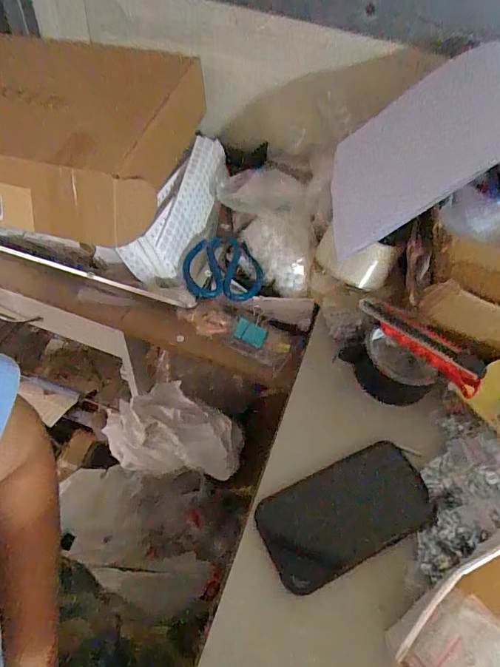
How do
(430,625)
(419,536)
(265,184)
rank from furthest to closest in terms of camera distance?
1. (265,184)
2. (419,536)
3. (430,625)

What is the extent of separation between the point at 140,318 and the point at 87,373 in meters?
0.534

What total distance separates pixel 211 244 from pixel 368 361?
0.907ft

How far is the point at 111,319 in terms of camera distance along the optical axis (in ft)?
2.043

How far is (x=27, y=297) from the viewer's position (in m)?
0.642

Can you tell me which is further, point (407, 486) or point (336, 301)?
point (336, 301)

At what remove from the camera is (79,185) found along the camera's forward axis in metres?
0.493

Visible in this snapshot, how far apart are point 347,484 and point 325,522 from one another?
0.041 meters

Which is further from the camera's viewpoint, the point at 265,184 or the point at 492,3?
the point at 265,184

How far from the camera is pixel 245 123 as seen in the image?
0.809 metres

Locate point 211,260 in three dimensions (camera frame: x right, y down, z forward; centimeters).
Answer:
(-5.4, -10.2, 60.1)

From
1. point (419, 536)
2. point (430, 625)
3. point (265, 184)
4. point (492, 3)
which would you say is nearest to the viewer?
point (430, 625)

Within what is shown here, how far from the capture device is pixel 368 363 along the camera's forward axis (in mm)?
499

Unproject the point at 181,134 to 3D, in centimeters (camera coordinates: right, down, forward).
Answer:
(-11.0, -32.0, 68.6)

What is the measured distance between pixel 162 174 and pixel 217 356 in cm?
26.5

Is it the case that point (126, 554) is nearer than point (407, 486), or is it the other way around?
point (407, 486)

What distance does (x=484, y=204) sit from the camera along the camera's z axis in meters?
0.401

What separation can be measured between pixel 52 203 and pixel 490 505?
1.859 feet

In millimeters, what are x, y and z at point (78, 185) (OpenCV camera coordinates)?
(-197, -171, 492)

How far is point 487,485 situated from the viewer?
39.2cm

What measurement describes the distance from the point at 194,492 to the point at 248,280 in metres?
0.400

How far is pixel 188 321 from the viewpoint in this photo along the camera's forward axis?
60.2 centimetres

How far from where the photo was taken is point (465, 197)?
1.327 ft
